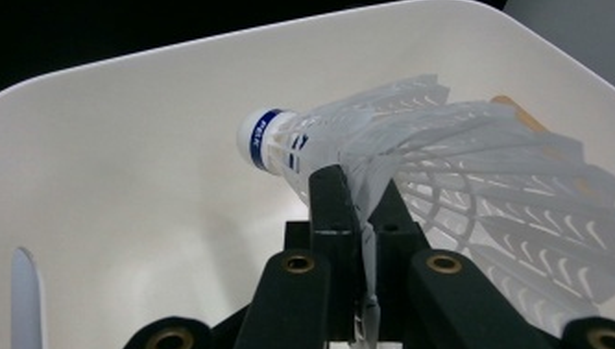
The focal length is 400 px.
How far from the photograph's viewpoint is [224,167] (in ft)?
0.809

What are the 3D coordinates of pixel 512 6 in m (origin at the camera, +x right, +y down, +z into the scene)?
(0.718, -0.589, 1.387)

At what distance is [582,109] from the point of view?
0.622 ft

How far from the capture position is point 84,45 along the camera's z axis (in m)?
0.905

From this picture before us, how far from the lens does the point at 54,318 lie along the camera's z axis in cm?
17.1

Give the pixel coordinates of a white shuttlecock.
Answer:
(403, 165)

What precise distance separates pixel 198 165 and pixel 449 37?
16.7cm

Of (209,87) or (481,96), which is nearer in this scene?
(209,87)

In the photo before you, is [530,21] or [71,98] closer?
[71,98]

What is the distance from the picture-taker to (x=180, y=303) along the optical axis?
245mm

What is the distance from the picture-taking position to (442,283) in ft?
0.213

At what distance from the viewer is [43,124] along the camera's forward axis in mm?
171

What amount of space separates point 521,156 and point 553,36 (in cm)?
142.8

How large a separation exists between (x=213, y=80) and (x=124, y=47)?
867 mm

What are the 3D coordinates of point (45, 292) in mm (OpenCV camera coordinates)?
(-111, 50, 170)

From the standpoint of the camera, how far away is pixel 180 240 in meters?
0.264

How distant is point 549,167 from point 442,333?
115 mm

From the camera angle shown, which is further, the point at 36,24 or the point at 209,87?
the point at 36,24
